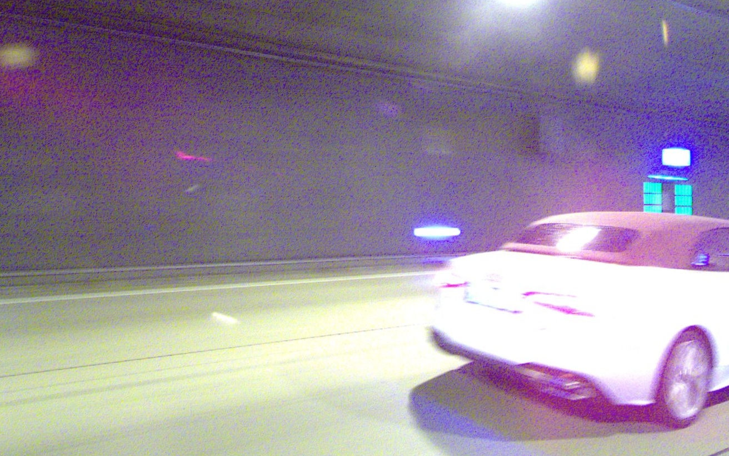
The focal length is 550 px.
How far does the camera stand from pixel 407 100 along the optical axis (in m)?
13.1

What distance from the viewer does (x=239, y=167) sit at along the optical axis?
423 inches

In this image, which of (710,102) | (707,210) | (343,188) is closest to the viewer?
(343,188)

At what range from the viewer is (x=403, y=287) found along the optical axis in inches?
128

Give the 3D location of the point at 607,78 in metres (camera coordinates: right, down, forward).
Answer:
(6.83, -4.08, 15.82)

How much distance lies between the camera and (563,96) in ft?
53.8

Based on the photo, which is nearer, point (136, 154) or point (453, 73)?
point (136, 154)

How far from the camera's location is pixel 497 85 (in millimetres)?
14797

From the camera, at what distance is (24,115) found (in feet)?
28.1

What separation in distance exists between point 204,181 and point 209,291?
303cm

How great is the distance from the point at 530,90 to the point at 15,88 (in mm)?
12665

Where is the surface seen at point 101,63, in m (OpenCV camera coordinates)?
(-4.63, -2.78, 9.18)

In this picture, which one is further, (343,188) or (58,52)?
(343,188)

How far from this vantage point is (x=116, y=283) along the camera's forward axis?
27.7ft

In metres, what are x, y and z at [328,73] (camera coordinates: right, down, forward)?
(-0.80, -3.28, 11.91)

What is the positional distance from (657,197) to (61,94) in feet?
60.6

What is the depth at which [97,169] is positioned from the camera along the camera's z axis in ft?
30.4

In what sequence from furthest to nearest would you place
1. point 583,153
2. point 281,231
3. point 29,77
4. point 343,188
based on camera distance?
point 583,153 → point 343,188 → point 281,231 → point 29,77

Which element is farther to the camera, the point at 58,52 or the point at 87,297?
the point at 58,52

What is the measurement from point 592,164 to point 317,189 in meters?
9.74

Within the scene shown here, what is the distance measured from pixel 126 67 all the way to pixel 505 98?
9.91 metres

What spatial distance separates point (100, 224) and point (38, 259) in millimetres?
1107

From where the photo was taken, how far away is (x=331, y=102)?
11912 mm
